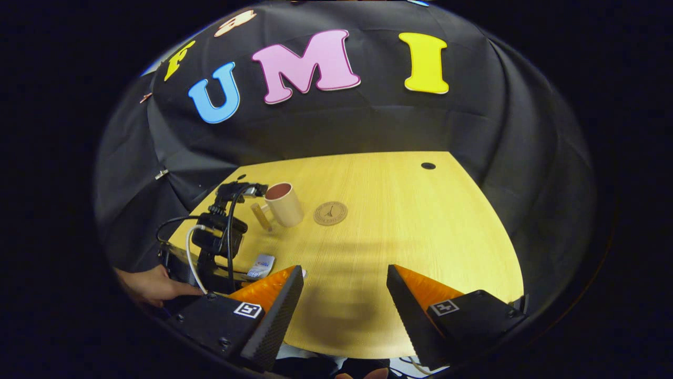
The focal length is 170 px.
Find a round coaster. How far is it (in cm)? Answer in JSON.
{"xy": [330, 213], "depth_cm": 42.5}
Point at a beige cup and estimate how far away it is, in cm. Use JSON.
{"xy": [281, 199], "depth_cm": 36.7}
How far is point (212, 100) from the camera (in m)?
0.474
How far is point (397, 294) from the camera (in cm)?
10.7
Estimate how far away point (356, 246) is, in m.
0.327
